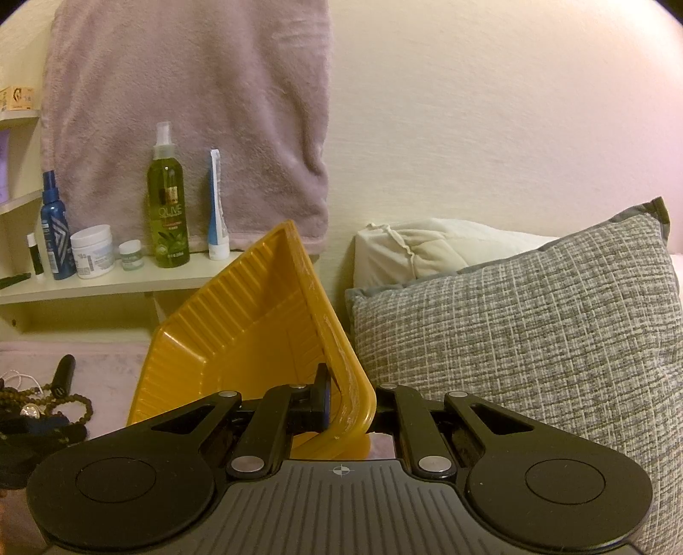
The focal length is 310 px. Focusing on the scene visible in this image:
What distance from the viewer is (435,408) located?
8.1 centimetres

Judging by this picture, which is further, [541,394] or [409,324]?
[409,324]

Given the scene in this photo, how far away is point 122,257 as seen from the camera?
1.094 ft

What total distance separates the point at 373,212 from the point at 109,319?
45.5 centimetres

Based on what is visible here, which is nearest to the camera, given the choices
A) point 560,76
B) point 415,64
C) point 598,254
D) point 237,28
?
point 598,254

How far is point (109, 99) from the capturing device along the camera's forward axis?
267 millimetres

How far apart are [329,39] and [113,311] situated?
500 mm

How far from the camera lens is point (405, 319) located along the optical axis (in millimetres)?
318

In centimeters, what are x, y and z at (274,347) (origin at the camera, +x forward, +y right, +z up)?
(26.2, -5.5, -4.7)

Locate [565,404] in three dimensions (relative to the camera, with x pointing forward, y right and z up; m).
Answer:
(0.184, 0.171, -0.086)

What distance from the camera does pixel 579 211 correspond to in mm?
577

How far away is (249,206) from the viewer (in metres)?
0.386

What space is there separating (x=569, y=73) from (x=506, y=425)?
29.70 inches

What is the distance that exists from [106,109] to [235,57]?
0.593 ft

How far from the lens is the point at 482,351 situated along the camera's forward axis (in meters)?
0.247

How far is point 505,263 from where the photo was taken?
0.996 ft

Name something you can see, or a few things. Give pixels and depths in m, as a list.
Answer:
- cream pillow [427, 247]: 0.379 m
- grey woven pillow [533, 341]: 0.224 m
- pink towel [192, 106]: 0.308 m

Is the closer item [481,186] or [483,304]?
[483,304]
